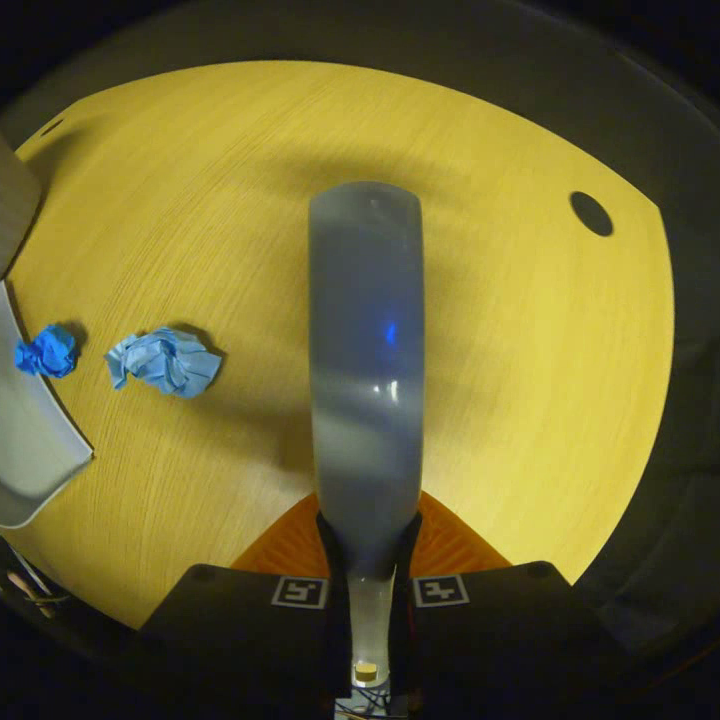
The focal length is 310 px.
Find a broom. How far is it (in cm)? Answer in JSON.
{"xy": [364, 350], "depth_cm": 8.8}
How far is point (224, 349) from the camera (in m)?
0.162
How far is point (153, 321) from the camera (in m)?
0.155
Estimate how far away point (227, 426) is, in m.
0.162
